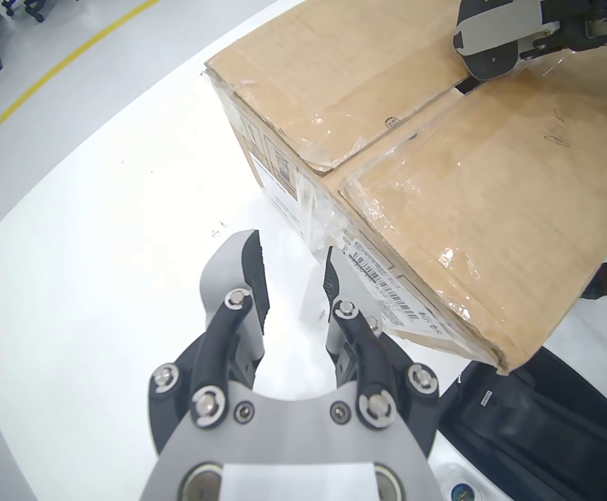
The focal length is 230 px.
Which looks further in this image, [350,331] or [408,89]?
[408,89]

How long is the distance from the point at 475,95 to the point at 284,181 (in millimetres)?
137

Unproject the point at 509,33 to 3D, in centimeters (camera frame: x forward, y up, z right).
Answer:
(10.6, 12.1, 11.7)

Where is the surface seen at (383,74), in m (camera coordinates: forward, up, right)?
(0.134, 0.110, 0.054)

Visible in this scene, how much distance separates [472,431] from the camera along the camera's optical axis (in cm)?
50.8

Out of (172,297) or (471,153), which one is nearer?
(471,153)

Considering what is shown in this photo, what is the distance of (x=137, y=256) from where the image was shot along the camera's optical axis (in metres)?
0.296

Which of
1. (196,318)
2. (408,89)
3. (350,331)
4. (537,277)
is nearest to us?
(350,331)

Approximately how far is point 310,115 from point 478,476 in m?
0.688

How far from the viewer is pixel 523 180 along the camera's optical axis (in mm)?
124

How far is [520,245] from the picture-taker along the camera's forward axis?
0.117 meters

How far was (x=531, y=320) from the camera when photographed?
4.24 inches

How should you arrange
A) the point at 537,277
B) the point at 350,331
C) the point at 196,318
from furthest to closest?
the point at 196,318, the point at 537,277, the point at 350,331

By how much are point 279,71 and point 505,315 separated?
0.184 metres

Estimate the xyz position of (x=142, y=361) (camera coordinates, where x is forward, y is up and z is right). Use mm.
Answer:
(266, -131, -186)

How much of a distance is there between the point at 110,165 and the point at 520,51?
470 mm

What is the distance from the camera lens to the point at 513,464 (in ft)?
1.495

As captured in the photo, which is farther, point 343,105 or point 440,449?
point 440,449

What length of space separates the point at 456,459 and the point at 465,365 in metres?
0.376

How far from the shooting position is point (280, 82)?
0.130 metres

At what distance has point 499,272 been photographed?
115mm

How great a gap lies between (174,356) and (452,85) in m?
0.357

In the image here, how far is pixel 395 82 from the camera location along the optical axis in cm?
13.4
